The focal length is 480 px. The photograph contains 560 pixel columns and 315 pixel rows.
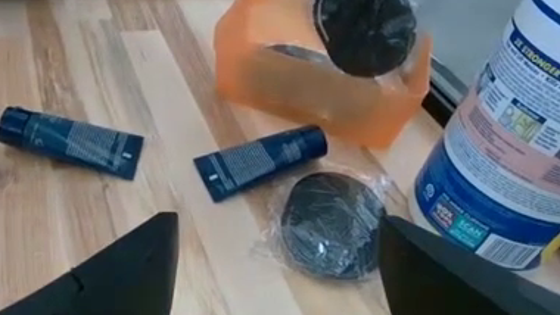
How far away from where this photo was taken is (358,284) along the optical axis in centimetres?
33.3

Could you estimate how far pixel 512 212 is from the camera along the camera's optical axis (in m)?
0.317

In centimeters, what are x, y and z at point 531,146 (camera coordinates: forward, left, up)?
(28.8, -14.2, 0.6)

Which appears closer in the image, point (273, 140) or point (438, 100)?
point (273, 140)

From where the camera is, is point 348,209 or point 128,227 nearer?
point 128,227

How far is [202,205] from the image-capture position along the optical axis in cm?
35.3

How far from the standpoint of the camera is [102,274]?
7.2 centimetres

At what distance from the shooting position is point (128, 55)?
0.468 meters

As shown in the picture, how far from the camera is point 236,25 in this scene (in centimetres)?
43.0

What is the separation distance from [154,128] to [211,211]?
0.321 feet

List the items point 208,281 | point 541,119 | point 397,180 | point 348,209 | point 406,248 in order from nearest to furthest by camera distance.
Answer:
point 406,248, point 541,119, point 208,281, point 348,209, point 397,180

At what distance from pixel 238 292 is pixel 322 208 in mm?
96

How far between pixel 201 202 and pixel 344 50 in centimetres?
16.7

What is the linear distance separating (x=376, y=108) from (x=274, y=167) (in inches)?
4.18

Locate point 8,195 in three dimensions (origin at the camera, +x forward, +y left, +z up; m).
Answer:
(0.319, 0.191, -0.026)

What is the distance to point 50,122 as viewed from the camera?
34.2 cm

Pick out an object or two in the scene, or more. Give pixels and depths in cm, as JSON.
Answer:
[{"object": "round dark pot", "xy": [366, 24], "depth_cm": 38.3}]

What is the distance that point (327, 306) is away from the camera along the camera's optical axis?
0.316 metres
